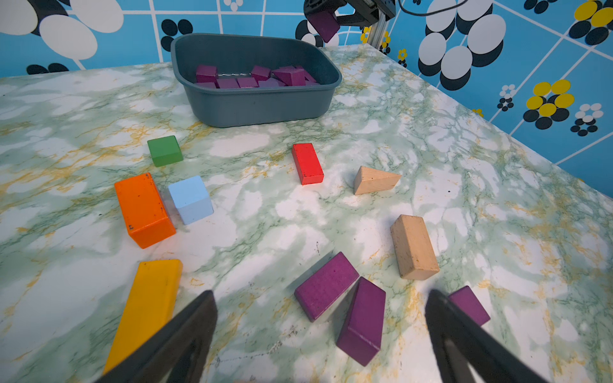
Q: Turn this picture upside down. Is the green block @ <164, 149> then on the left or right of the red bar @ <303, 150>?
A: Right
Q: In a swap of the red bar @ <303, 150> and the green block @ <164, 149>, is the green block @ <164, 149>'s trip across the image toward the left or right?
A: Right
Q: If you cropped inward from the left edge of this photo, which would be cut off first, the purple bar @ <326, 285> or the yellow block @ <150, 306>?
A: The yellow block
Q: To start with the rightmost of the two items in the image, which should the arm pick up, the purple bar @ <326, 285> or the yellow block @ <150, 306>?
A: The purple bar
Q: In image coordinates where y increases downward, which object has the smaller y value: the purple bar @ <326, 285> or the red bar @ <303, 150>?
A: The red bar
